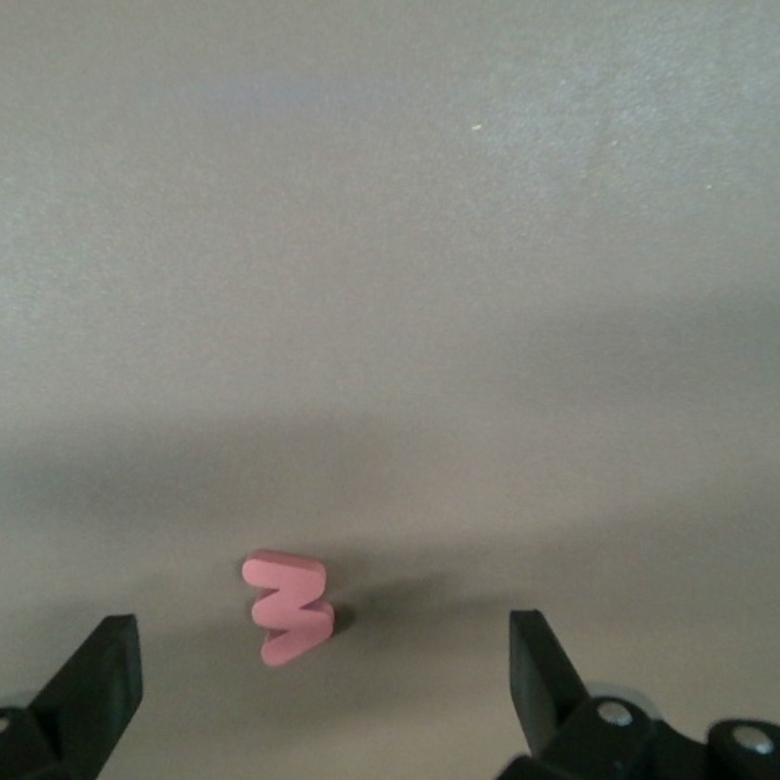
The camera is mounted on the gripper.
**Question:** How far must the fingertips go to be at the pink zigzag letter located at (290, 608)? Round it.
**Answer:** 3 cm, roughly.

